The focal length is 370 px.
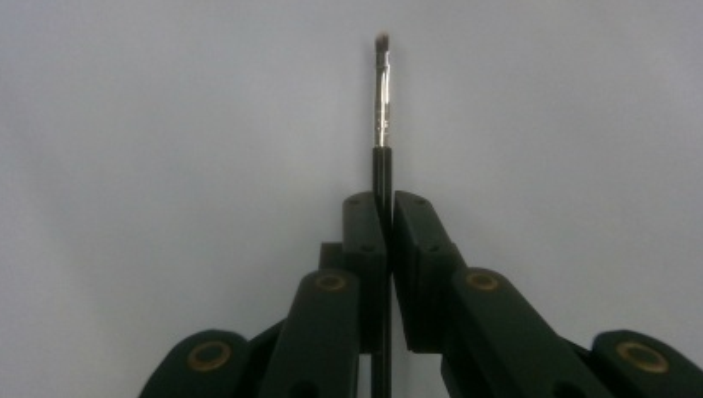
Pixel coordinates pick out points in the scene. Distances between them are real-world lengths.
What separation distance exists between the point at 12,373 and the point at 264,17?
13.8cm

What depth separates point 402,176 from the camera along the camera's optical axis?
4.64 inches

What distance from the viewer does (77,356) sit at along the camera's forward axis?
11.3cm

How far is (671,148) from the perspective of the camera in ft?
0.389

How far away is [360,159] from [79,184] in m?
0.092

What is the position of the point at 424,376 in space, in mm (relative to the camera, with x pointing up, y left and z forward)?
(-48, -20, 100)

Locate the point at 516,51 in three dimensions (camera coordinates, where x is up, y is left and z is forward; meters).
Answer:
(0.049, -0.054, 0.122)

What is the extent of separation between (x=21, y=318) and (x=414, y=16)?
160mm

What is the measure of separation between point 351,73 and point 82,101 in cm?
9.0

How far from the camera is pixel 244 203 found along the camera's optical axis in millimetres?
118

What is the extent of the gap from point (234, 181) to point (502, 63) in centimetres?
9.6

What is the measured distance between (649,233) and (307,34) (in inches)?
4.99

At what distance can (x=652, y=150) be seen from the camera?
11.8 centimetres

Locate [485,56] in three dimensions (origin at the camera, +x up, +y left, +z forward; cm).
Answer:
(4.7, -4.4, 12.2)

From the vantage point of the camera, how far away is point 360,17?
0.404 ft

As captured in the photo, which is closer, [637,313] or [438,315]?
[438,315]

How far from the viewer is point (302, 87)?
0.121 metres

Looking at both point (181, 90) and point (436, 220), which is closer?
point (436, 220)

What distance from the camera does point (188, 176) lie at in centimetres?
11.9

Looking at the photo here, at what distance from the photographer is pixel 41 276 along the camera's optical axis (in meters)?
0.116

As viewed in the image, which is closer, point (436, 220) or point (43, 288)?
point (436, 220)
